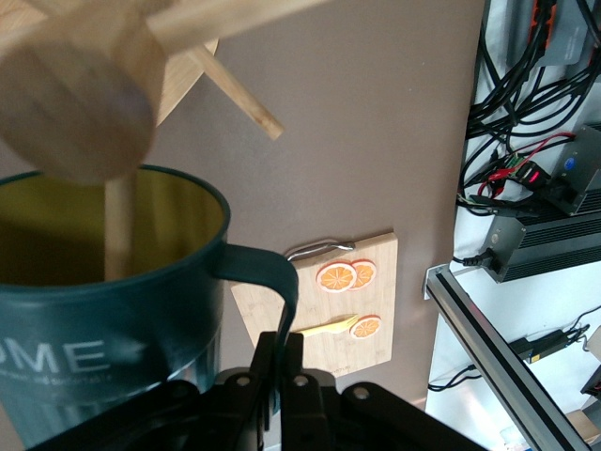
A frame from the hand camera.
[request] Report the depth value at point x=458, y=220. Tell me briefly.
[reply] That's 55 cm.
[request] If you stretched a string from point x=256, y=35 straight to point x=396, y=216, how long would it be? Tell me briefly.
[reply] Best guess: 29 cm.
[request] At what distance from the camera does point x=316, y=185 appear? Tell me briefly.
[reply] Maybe 43 cm.
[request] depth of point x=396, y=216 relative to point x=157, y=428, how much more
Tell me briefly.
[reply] Roughly 40 cm farther from the camera.
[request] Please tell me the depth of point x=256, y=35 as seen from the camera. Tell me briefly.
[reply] Around 32 cm.
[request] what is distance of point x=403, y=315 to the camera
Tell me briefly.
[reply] Its depth is about 65 cm.
